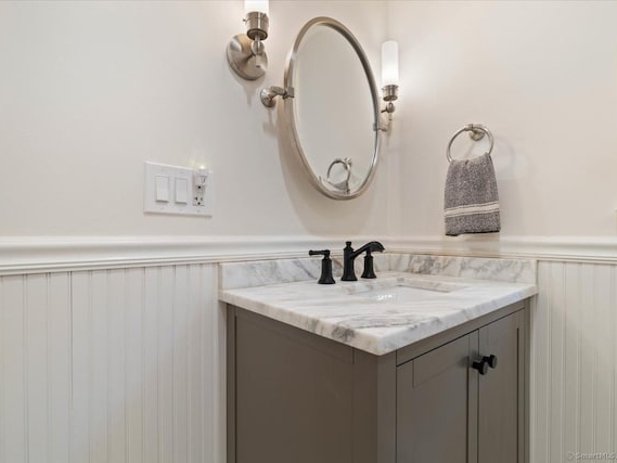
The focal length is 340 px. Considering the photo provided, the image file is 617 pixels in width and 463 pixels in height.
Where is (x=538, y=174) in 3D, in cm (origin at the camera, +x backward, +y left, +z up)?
(-104, -71, 18)

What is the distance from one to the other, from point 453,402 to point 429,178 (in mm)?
836

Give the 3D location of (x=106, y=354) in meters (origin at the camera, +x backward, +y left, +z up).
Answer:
(-0.77, 0.44, -0.27)

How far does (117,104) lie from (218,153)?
0.84 ft

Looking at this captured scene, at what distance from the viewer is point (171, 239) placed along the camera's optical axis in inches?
34.0

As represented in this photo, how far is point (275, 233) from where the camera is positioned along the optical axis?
1070 mm

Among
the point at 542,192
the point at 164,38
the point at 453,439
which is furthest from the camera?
the point at 542,192

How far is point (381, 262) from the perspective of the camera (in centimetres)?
138

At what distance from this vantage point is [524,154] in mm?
1071

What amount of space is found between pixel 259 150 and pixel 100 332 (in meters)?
0.62

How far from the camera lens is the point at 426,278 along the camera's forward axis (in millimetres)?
1198

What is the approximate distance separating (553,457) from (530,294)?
0.48 m

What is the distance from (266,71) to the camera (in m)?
1.04

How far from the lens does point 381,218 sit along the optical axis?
1419 mm

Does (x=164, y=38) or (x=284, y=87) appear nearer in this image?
(x=164, y=38)

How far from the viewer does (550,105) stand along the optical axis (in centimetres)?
102

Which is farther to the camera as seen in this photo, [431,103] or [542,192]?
[431,103]

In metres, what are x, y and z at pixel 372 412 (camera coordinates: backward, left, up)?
(-0.56, -0.11, -0.30)

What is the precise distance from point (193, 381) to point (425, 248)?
0.92 metres

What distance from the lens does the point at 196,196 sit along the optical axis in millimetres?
903

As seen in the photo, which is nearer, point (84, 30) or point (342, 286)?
point (84, 30)

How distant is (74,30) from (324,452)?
1.00 metres

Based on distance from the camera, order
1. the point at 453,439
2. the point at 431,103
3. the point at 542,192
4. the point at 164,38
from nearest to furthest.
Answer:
1. the point at 453,439
2. the point at 164,38
3. the point at 542,192
4. the point at 431,103
